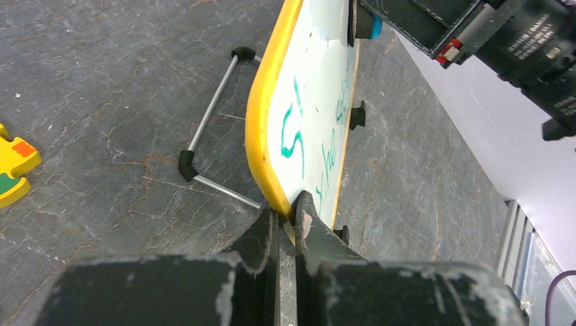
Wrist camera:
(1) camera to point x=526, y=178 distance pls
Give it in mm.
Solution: Approximately 545 millimeters
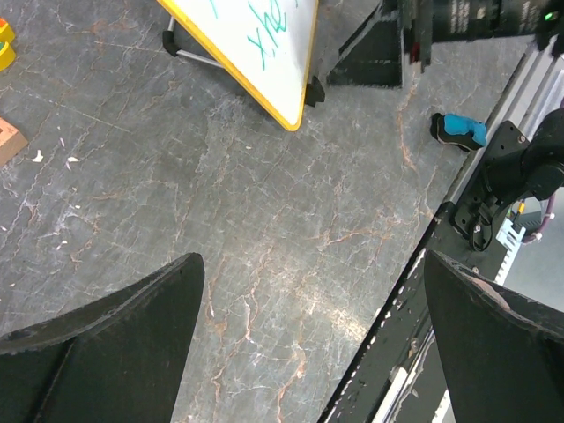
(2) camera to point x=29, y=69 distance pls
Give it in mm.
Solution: Approximately 350 millimeters
